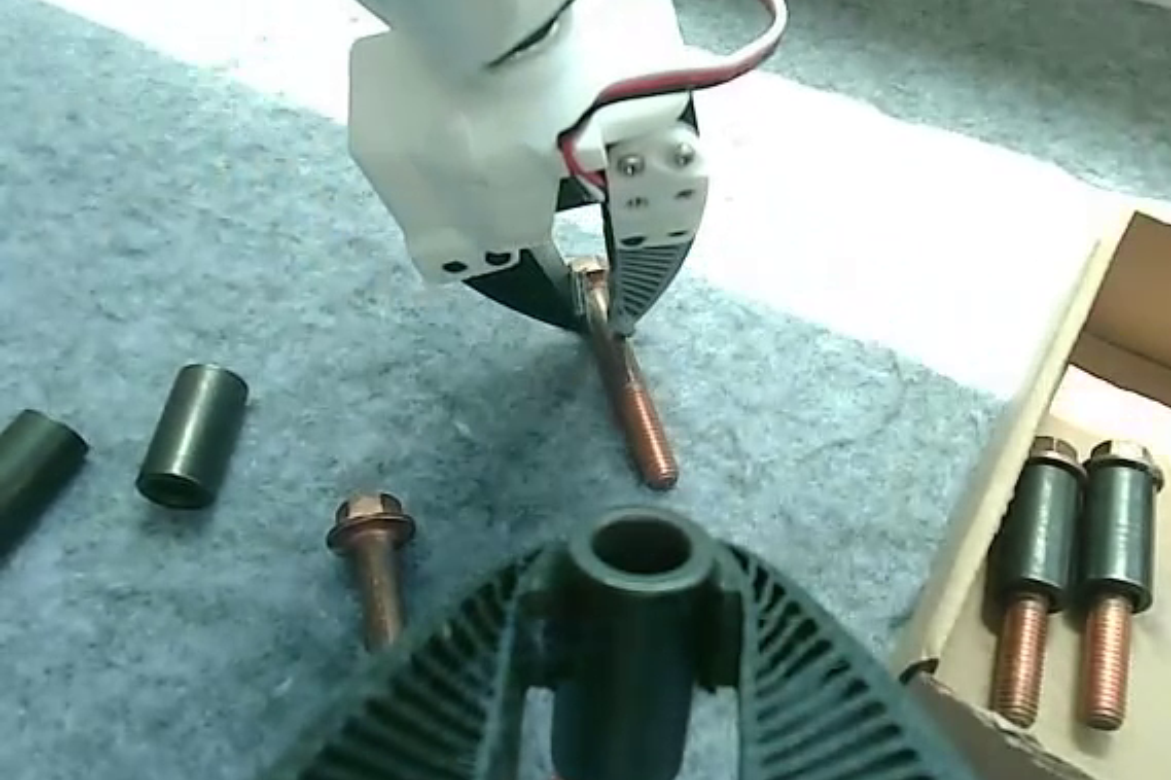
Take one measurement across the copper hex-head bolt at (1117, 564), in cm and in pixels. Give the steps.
True size ≈ 7.3 cm
Opposite edges: (1103, 730), (1128, 442)
Size in the image = √((1128 − 1103)² + (730 − 442)²) = 289 px
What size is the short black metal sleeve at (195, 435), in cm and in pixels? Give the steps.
True size ≈ 3.7 cm
Opposite edges: (169, 506), (220, 369)
Size in the image = √((220 − 169)² + (506 − 369)²) = 146 px
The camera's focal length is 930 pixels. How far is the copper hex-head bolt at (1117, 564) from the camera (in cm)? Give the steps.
Depth = focal length × true size ÷ size in the image = 930 × 7.3 ÷ 289 = 23.5 cm
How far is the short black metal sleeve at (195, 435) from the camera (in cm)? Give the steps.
Depth = focal length × true size ÷ size in the image = 930 × 3.7 ÷ 146 = 23.6 cm
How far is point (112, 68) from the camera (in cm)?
33.2
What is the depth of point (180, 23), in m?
0.350
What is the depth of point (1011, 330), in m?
0.289
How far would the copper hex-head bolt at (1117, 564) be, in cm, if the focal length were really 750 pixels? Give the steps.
Depth = focal length × true size ÷ size in the image = 750 × 7.3 ÷ 289 = 18.9 cm
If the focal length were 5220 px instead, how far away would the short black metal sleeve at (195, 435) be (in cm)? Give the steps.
Depth = focal length × true size ÷ size in the image = 5220 × 3.7 ÷ 146 = 132.3 cm
